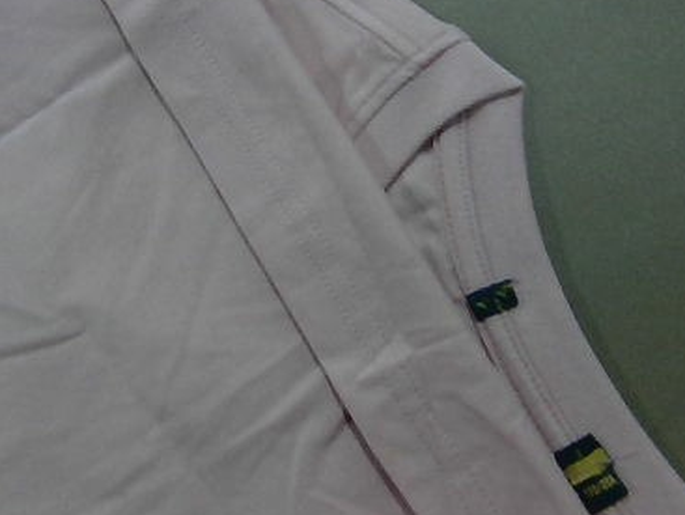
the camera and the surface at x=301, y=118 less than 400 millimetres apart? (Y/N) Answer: Y
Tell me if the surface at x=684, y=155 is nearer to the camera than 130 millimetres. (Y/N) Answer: N
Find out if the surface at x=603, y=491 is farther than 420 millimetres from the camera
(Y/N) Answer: N
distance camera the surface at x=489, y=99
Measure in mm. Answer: 244 millimetres from the camera.
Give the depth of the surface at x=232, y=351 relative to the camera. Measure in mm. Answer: That's 252 millimetres.
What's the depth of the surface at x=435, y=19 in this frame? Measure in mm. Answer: The camera is 248 millimetres from the surface at x=435, y=19.
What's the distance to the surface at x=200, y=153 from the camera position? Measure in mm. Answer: It's about 258 millimetres away.
